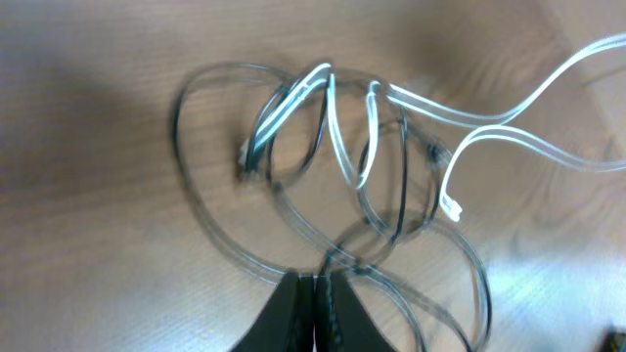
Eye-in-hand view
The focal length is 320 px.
1. The surface at (364,217) is how far from the surface at (124,191), in cm?
around 20.2 centimeters
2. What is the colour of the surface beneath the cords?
The surface is brown.
3. If I drew a straight line from the surface at (100,15) to the point located at (452,207), how long would it be, in cm?
around 38.3 centimeters
4. What distance is the surface at (200,219) from the camera at, in cm?
around 23.6 centimeters
5. Say whether the point located at (452,207) is located less than 21 centimeters from the camera that shot this.
no
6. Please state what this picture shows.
The picture shows thin black and white cords lying in loops on a brown surface, with a dark gripper at the bottom edge.
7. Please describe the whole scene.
Thin, flexible cords lie in loose, overlapping loops on a brown surface with a blurry sheen. Some of the cords are dark and others are white, with the white ones extending towards the right edge. The dark tips of a gripper are visible at the bottom of the view.
